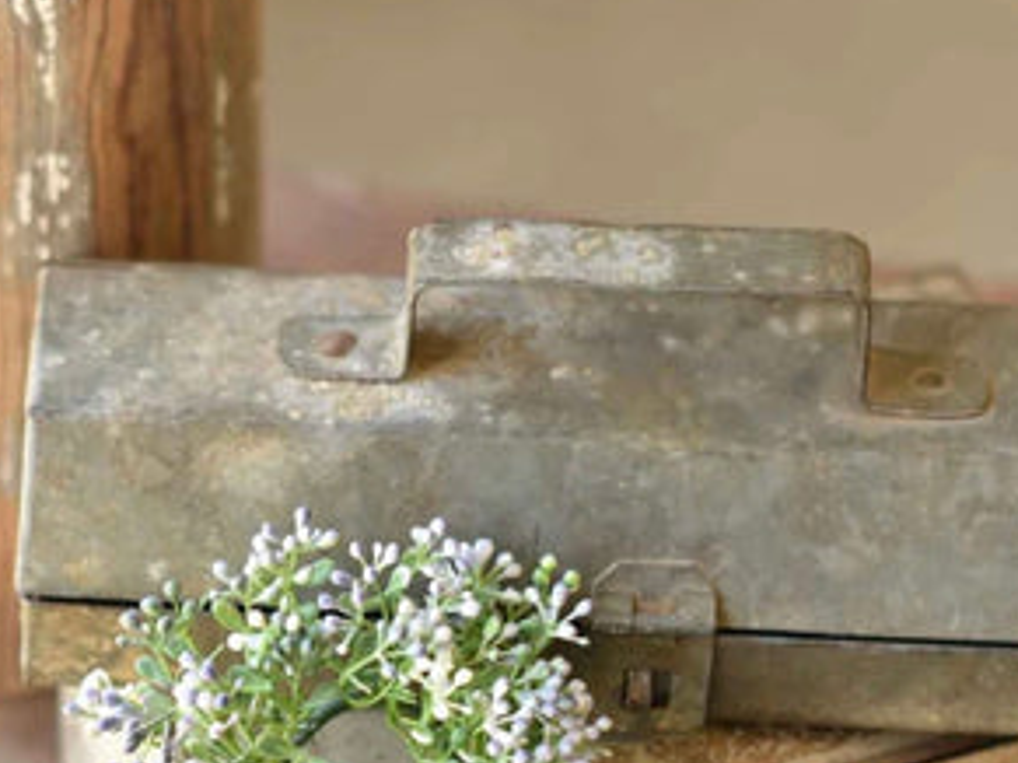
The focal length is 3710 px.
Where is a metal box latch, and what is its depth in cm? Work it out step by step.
Pixel: (652, 645)
Edge pixels: (648, 733), (655, 561)
Size in the image = √((655 − 648)² + (733 − 561)²) = 172 px
Real size ≈ 3.8 cm
Distance from the camera = focal length × real size ÷ size in the image = 3710 × 3.8 ÷ 172 = 82.0 cm
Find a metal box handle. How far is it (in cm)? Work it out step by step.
Pixel: (582, 271)
Edge pixels: (281, 334), (862, 250)
Size in the image = √((862 − 281)² + (334 − 250)²) = 587 px
Real size ≈ 13.3 cm
Distance from the camera = focal length × real size ÷ size in the image = 3710 × 13.3 ÷ 587 = 84.1 cm
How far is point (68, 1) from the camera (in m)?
0.879
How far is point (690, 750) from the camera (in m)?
0.839
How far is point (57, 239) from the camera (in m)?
0.912
